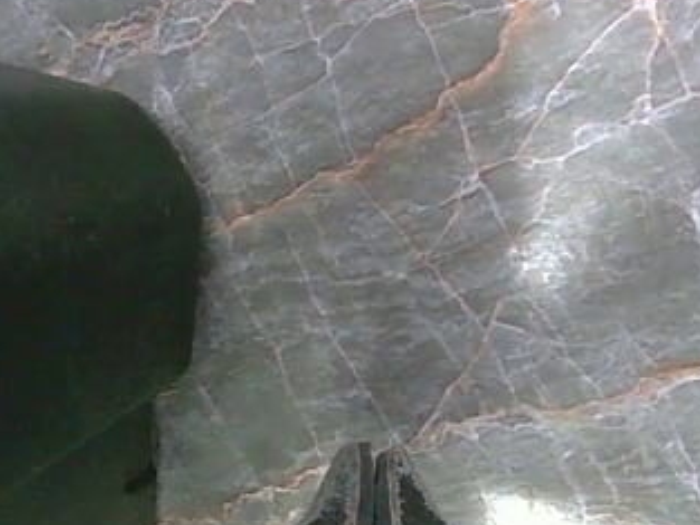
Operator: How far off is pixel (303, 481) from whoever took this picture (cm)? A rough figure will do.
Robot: 17 cm from the camera.
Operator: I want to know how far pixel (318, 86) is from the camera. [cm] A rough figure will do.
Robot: I'd say 15 cm.
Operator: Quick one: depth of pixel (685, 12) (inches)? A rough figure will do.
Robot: Maybe 5 in.
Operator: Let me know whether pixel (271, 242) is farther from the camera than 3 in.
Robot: Yes
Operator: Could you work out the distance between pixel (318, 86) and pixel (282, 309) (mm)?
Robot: 40 mm
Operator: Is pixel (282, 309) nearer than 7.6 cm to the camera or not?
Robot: No
